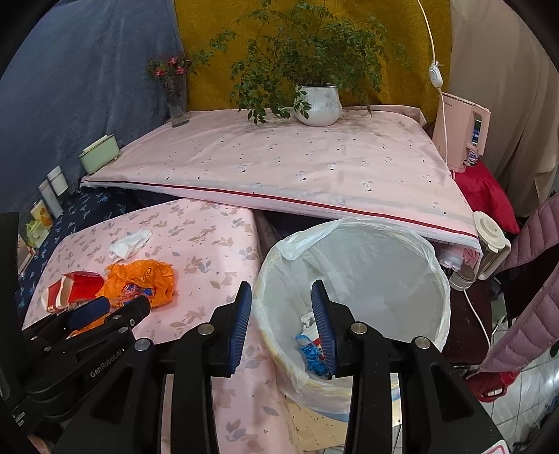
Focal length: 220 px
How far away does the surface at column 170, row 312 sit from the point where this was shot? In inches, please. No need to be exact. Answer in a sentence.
From the lens, the surface at column 170, row 312 is about 10 inches away.

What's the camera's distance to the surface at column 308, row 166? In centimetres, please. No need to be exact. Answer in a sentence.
The camera sees the surface at column 308, row 166 at a depth of 42 centimetres.

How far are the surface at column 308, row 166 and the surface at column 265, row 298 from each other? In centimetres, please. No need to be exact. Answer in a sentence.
The surface at column 308, row 166 and the surface at column 265, row 298 sit about 28 centimetres from each other.

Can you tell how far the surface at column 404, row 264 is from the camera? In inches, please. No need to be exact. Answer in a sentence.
The surface at column 404, row 264 is at a depth of 12 inches.

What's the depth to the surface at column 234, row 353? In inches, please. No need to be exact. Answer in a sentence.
The distance between the lens and the surface at column 234, row 353 is 3 inches.

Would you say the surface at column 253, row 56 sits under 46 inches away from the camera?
Yes

